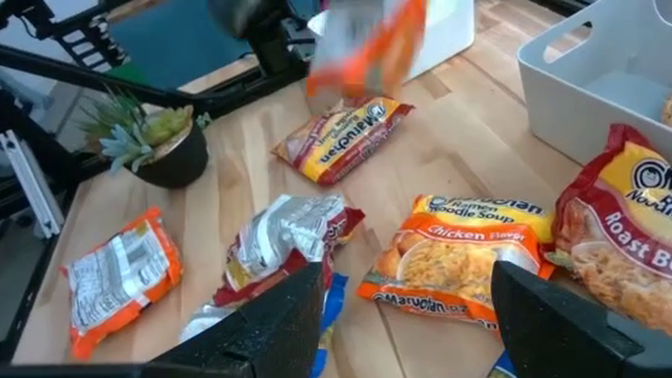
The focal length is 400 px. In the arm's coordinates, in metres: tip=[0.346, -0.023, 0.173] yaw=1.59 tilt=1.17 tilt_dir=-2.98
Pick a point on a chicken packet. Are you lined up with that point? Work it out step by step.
Chicken packet: at (461, 253)
Going straight down, the gripper lands: below the image
Offset right in the image ≈ 0.006 m
Offset up in the image ≈ 0.107 m
Image right, in the arm's axes = (cos(yaw), sin(yaw)) = (cos(1.59), sin(1.59)) = (-0.019, 1.000)
Image up, in the arm's axes = (-sin(yaw), cos(yaw)) = (-1.000, -0.019)
Move = offset right * image right + offset up * image up = 0.006 * (-0.019, 1.000) + 0.107 * (-1.000, -0.019) = (-0.107, 0.004) m
Target = tip + move = (0.346, -0.023) + (-0.107, 0.004) = (0.239, -0.019) m
Length of the move = sqrt((-0.107)^2 + 0.004^2) = 0.107 m
Lined up (within 0.02 m)? 0.107 >= 0.02, so no
